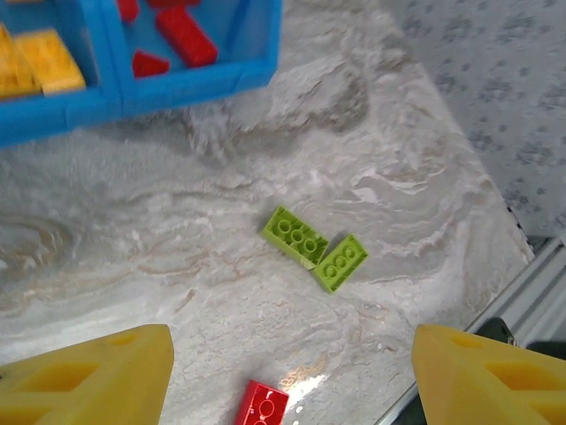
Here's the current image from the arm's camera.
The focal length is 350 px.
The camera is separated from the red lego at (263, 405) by 284 mm.
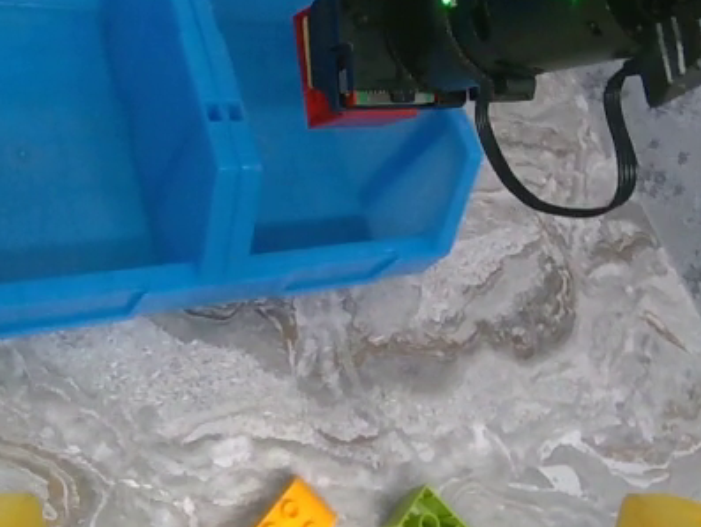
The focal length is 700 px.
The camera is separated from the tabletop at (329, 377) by 423 mm.
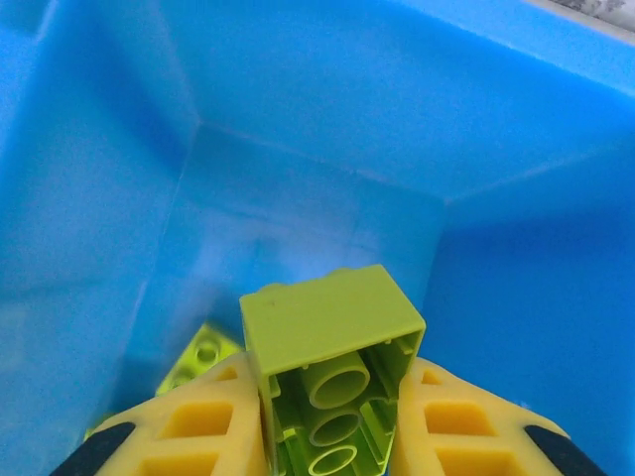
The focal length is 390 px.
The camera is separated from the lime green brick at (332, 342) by 70 mm.
